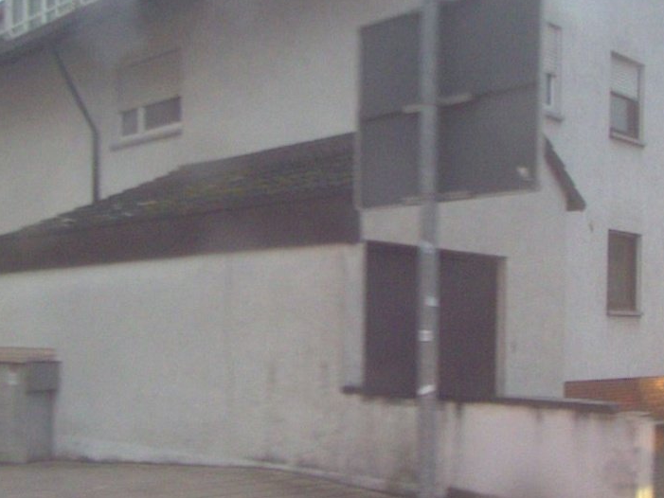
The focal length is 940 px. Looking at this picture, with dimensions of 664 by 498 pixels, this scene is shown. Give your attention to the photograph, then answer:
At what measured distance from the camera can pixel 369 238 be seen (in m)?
8.95

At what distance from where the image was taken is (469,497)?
7537 mm

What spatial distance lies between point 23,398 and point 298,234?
4.62 meters

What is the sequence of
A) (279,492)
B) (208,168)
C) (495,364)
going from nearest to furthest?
(279,492), (495,364), (208,168)

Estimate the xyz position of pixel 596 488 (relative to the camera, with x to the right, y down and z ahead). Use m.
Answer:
(1.92, 1.68, 6.89)

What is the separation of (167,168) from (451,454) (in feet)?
29.8

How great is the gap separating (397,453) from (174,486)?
1.93 m

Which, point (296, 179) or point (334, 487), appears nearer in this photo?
point (334, 487)

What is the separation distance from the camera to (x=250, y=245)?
9345mm

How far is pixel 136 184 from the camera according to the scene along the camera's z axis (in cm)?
1420

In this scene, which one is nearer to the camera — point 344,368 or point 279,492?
point 279,492

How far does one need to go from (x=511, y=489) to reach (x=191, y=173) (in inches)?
299

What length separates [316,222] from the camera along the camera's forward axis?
876cm

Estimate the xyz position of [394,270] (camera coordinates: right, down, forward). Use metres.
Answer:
(0.59, 0.20, 9.24)

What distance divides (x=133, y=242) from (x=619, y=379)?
896 centimetres

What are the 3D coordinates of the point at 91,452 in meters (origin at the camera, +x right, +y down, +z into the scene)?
(-2.89, 2.33, 10.89)

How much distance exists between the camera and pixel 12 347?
12073 millimetres

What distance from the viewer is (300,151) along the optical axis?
12.0 meters

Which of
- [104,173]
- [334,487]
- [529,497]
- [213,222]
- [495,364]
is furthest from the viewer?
[104,173]

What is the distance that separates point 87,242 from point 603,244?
844cm

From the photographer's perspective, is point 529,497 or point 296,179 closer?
point 529,497

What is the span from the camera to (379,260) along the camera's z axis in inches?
358

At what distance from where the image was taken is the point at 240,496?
7.36 m
